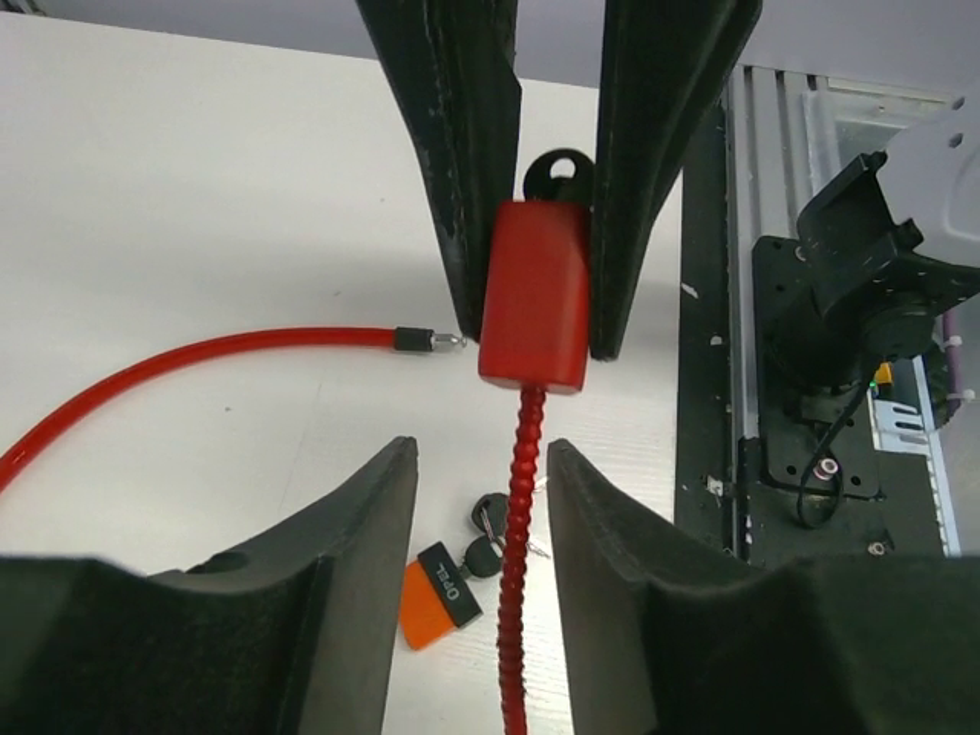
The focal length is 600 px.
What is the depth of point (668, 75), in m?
0.08
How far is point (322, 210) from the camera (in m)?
0.47
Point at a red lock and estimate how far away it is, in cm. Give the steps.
Pixel: (536, 310)
Endpoints: (530, 385), (548, 201)
Apparent size = √((548 - 530)² + (385 - 201)²) = 185 px
True size ≈ 3.1 cm
Distance = focal length × true size / apparent size = 600 × 3.1 / 185 = 10.1 cm
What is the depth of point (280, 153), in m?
0.50
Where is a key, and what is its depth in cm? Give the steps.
Pixel: (481, 562)
Endpoints: (480, 536), (480, 578)
Apparent size = 578 - 536 = 42 px
True size ≈ 2.2 cm
Distance = focal length × true size / apparent size = 600 × 2.2 / 42 = 31.4 cm
